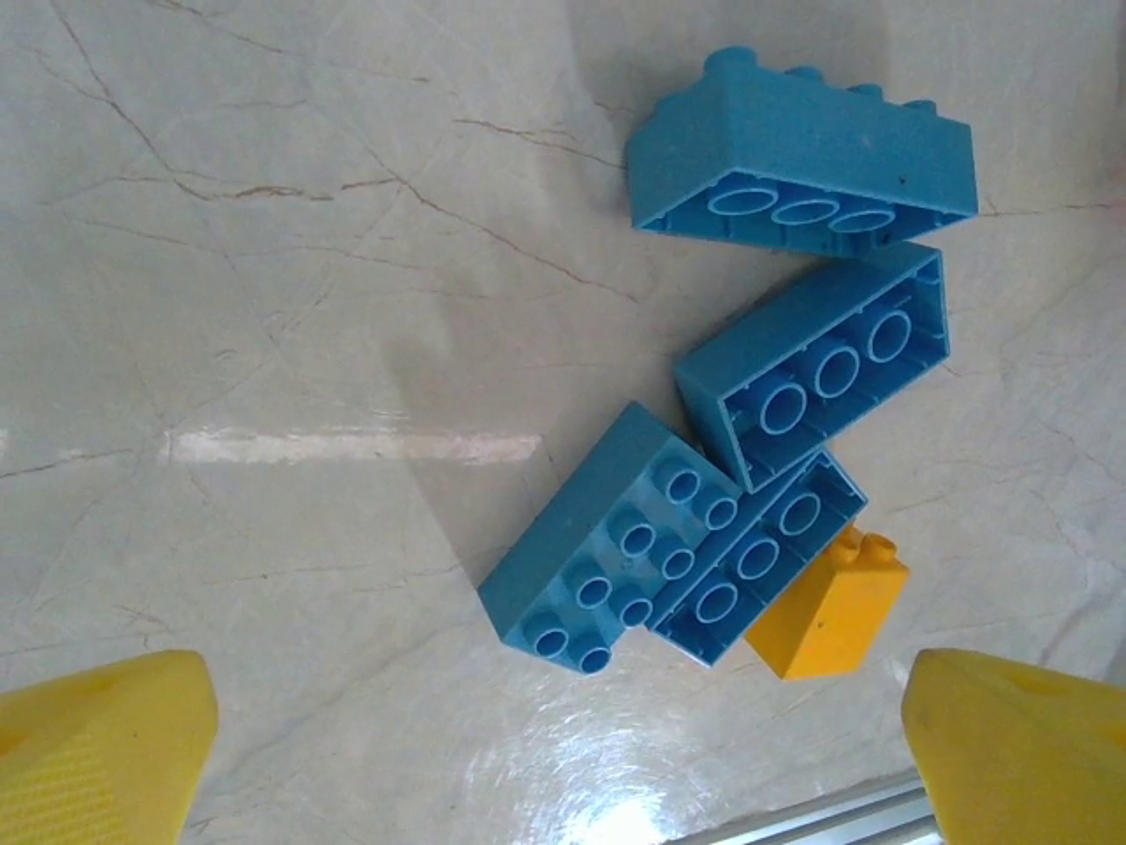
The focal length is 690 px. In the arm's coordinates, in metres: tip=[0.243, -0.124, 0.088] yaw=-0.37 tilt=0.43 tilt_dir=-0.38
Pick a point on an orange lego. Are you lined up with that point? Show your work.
Orange lego: pixel (826, 604)
Going straight down, the gripper lands at: (417, 452)
Offset right in the image ~ 0.100 m
Offset up in the image ~ -0.055 m
Image right, in the arm's axes = (cos(yaw), sin(yaw)) = (cos(-0.37), sin(-0.37)) = (0.932, -0.362)
Image up, in the arm's axes = (-sin(yaw), cos(yaw)) = (0.362, 0.932)
Move = offset right * image right + offset up * image up = 0.100 * (0.932, -0.362) + (-0.055) * (0.362, 0.932) = (0.073, -0.087) m
New position = tip + move = (0.243, -0.124) + (0.073, -0.087) = (0.316, -0.211) m
Length of the move = sqrt(0.073**2 + (-0.087)**2) = 0.114 m
Lined up (within 0.02 m)? 0.114 >= 0.02, so no
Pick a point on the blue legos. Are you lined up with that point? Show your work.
Blue legos: pixel (616, 564)
Going straight down, the gripper lands at: (417, 452)
Offset right in the image ~ 0.041 m
Offset up in the image ~ -0.030 m
Image right, in the arm's axes = (cos(yaw), sin(yaw)) = (cos(-0.37), sin(-0.37)) = (0.932, -0.362)
Image up, in the arm's axes = (-sin(yaw), cos(yaw)) = (0.362, 0.932)
Move = offset right * image right + offset up * image up = 0.041 * (0.932, -0.362) + (-0.030) * (0.362, 0.932) = (0.027, -0.043) m
New position = tip + move = (0.243, -0.124) + (0.027, -0.043) = (0.270, -0.167) m
Length of the move = sqrt(0.027**2 + (-0.043)**2) = 0.051 m
Lined up (within 0.02 m)? 0.051 >= 0.02, so no
